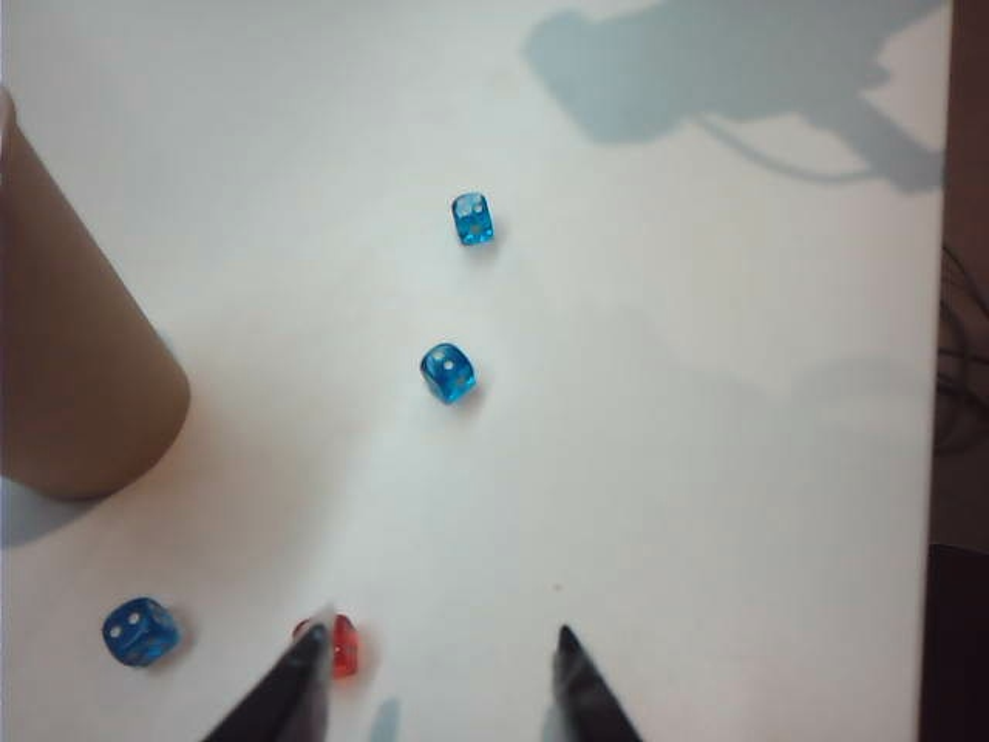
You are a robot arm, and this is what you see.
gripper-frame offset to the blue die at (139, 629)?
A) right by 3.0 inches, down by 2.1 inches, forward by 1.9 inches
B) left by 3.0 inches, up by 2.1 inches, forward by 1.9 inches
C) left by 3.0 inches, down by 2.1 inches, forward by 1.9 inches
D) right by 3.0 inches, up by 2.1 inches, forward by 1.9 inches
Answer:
C)
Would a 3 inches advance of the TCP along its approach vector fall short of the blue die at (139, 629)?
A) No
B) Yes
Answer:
A)
